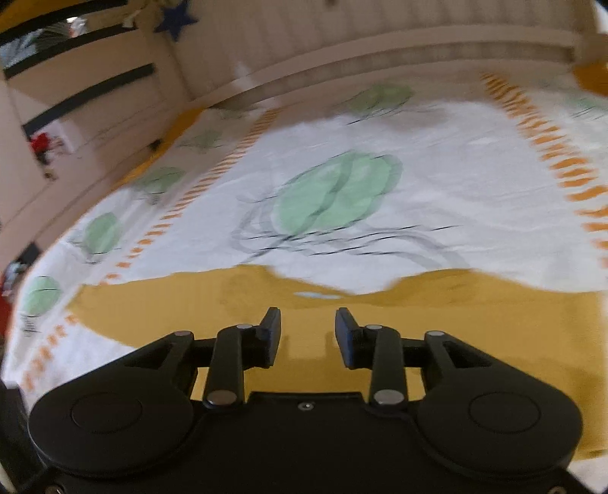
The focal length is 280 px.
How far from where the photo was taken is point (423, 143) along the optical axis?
1.576 feet

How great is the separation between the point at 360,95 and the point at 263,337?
3.174ft

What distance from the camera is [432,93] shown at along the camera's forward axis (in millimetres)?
706

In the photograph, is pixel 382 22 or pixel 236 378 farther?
pixel 382 22

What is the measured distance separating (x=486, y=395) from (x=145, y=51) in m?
1.575

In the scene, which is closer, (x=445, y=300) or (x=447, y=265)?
(x=445, y=300)

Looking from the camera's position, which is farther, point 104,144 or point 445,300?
point 104,144

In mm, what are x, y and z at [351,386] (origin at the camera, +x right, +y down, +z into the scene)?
(33, 103, 193)

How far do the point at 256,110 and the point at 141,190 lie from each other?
606mm

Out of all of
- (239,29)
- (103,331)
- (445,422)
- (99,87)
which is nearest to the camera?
(445,422)

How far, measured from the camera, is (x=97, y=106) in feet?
2.716

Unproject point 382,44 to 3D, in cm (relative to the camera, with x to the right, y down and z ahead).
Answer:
(28.1, -75.9, 82.6)

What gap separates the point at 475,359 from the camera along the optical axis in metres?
0.071

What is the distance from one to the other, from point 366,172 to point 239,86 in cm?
98.5

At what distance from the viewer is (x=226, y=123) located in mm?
1059

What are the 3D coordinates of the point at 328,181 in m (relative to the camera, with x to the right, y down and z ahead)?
(0.038, -0.121, 0.498)

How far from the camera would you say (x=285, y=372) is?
0.222 metres

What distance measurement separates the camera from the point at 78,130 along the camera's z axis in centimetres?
78.0

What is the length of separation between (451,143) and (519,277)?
0.335m

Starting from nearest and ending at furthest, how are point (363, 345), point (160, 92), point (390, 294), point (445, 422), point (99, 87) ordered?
point (445, 422)
point (363, 345)
point (390, 294)
point (99, 87)
point (160, 92)

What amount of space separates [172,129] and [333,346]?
127.9 centimetres

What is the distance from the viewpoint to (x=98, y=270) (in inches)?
22.39

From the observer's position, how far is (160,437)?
1.58 inches
